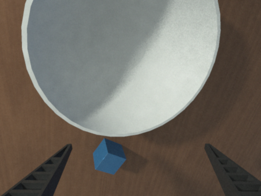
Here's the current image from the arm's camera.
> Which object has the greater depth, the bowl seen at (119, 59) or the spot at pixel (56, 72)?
The bowl seen at (119, 59)
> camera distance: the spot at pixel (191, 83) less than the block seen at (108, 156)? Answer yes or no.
Yes
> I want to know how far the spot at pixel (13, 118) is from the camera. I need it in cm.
19.1 cm
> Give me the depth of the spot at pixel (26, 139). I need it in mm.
206 mm
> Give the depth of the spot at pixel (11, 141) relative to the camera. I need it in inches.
7.9 in
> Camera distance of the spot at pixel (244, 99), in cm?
28.2 cm
